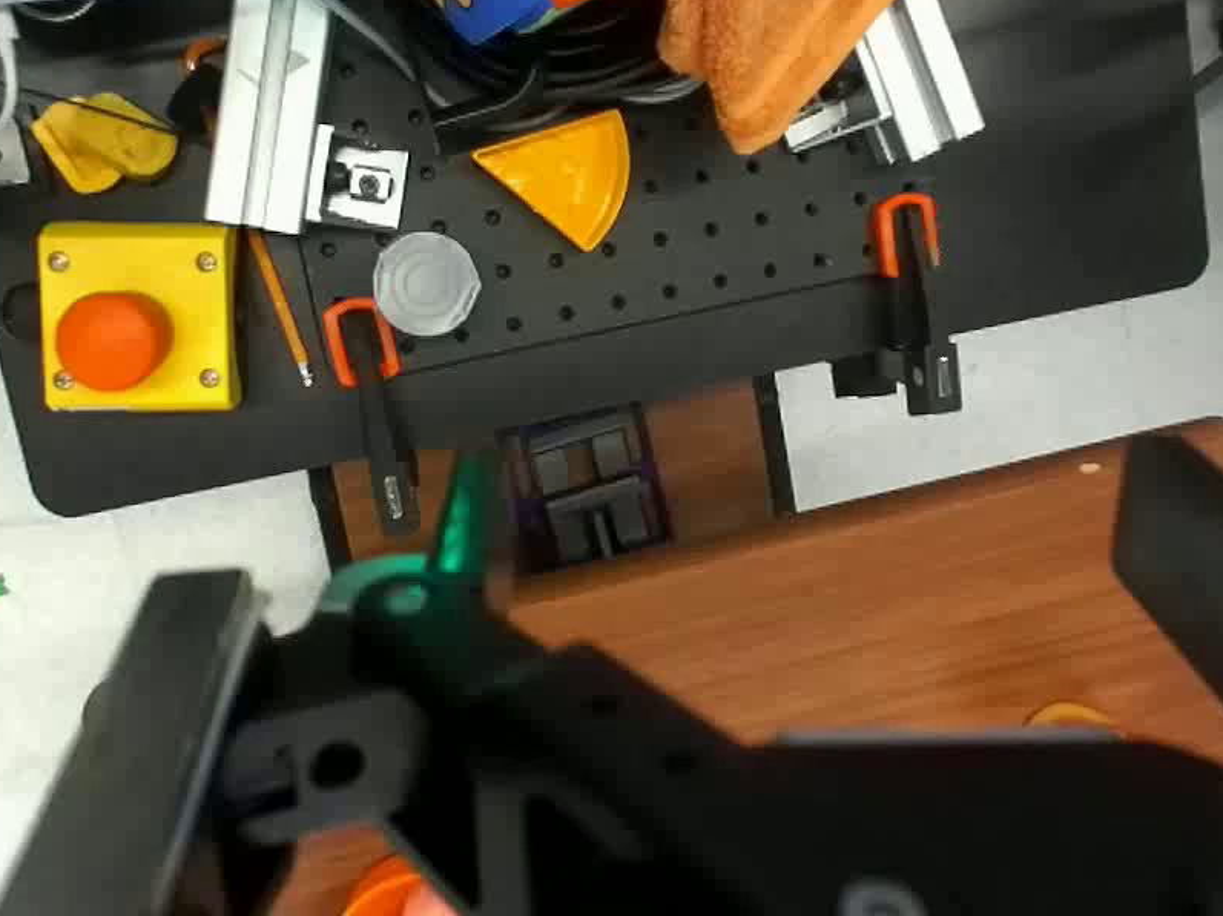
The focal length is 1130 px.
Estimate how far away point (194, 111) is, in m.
0.480
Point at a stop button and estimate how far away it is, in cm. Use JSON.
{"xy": [114, 339], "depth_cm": 44.3}
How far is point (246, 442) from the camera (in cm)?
51.5
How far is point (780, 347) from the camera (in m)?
0.537
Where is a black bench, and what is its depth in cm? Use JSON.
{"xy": [709, 318], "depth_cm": 53.0}
